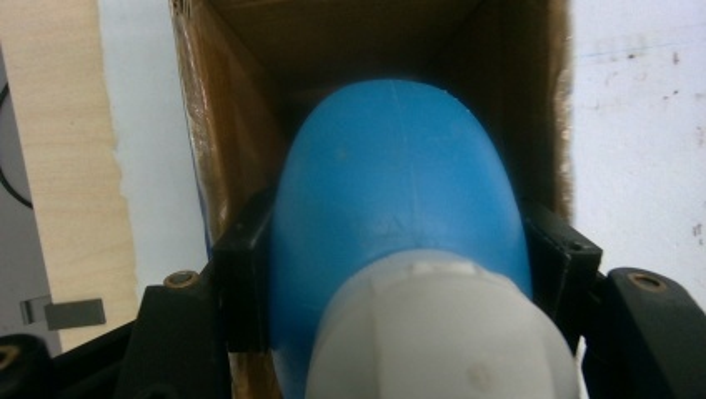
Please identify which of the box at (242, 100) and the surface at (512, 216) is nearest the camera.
The surface at (512, 216)
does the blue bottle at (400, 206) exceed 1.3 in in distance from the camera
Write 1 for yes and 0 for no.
1
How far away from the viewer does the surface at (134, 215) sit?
~26.7 cm
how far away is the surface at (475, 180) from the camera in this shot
~7.8 cm
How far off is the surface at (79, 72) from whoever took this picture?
~26.7 cm
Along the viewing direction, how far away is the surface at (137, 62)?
~25.5 cm
